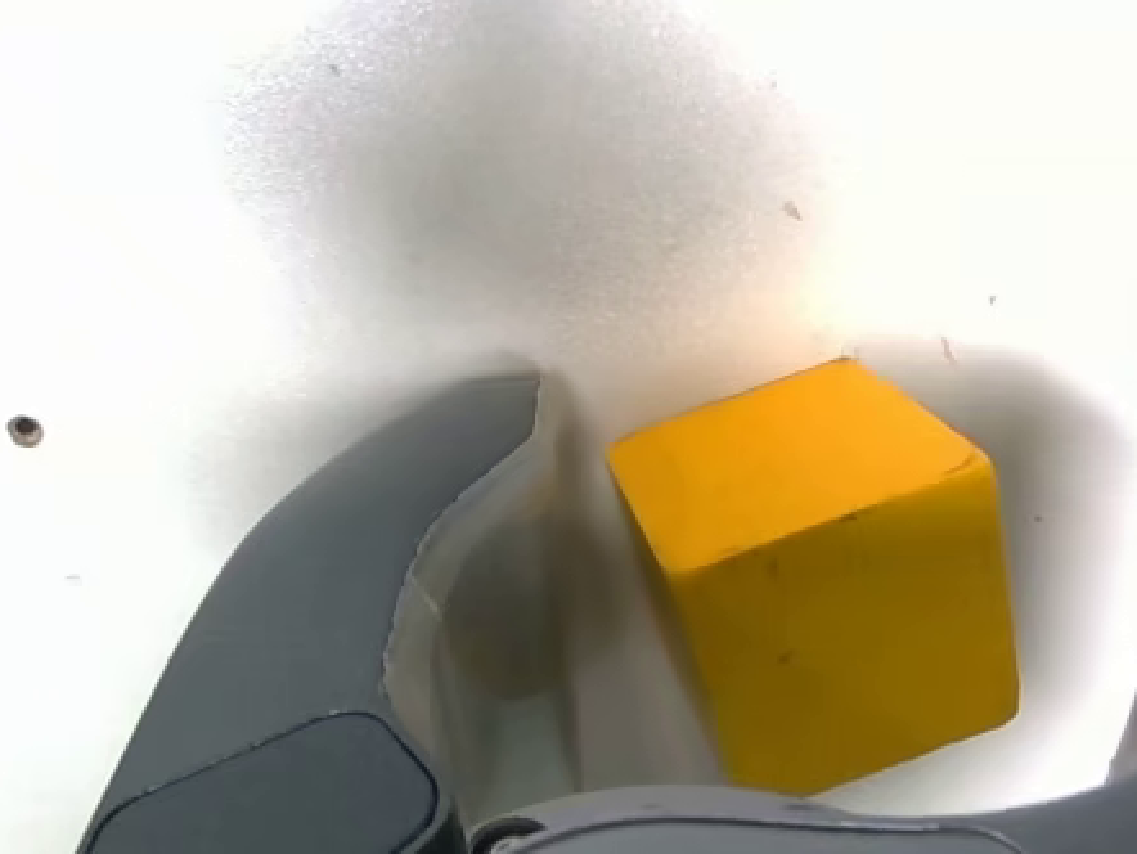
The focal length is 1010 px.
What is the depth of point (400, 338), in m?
0.138
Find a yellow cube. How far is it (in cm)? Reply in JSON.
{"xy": [824, 572], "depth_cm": 11.9}
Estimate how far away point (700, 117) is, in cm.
13.2
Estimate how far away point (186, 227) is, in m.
0.127
